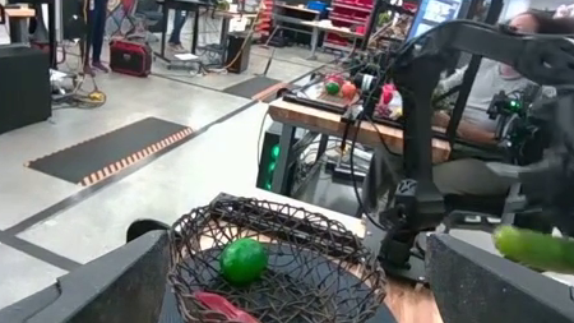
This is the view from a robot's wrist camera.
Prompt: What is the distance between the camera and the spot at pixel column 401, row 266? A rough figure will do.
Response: About 30 in.

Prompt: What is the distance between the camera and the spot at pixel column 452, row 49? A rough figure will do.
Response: About 25 in.

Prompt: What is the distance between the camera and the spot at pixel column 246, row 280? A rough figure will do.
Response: About 25 in.

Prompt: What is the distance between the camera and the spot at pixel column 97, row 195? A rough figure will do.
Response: About 97 in.

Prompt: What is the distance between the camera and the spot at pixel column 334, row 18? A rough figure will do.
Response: About 206 in.

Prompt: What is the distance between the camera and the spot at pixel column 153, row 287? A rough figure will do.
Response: About 4 in.

